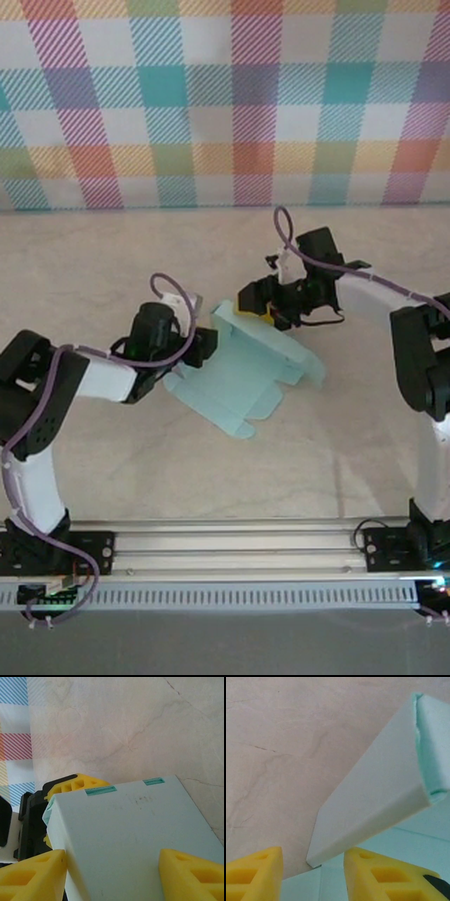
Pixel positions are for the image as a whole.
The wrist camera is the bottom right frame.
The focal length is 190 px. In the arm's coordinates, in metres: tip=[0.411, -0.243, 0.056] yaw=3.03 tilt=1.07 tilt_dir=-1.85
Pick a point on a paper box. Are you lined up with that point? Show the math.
Paper box: at (378, 798)
Spot straight below the gripper: (297, 869)
Offset right in the picture ≈ 0.010 m
Offset up in the picture ≈ 0.010 m
Picture right, in the arm's axes = (cos(yaw), sin(yaw)) = (cos(3.03), sin(3.03)) = (-0.994, 0.111)
Picture up, in the arm's axes = (-sin(yaw), cos(yaw)) = (-0.111, -0.994)
Move = offset right × picture right + offset up × picture up = 0.010 × (-0.994, 0.111) + 0.010 × (-0.111, -0.994) = (-0.011, -0.009) m
Target = tip + move = (0.411, -0.243) + (-0.011, -0.009) = (0.400, -0.252) m
Length of the move = √((-0.011)² + (-0.009)²) = 0.014 m
Lined up (within 0.02 m)? 0.014 < 0.02, so yes
